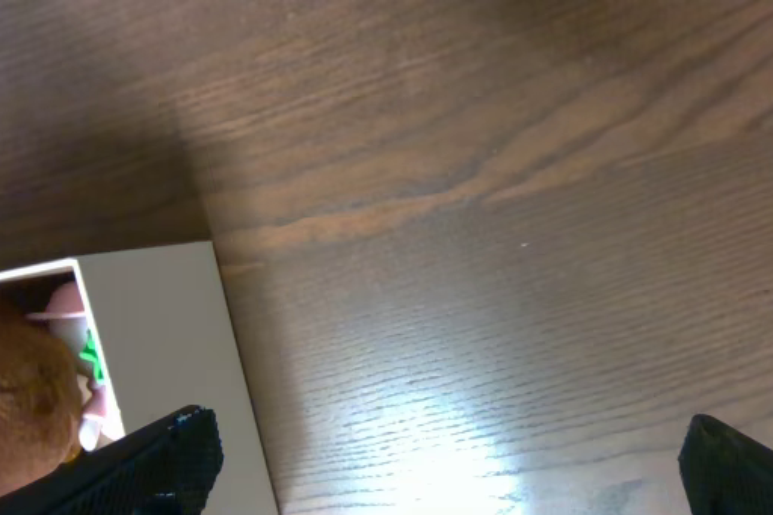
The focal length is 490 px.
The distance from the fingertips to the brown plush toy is 28.5 centimetres.
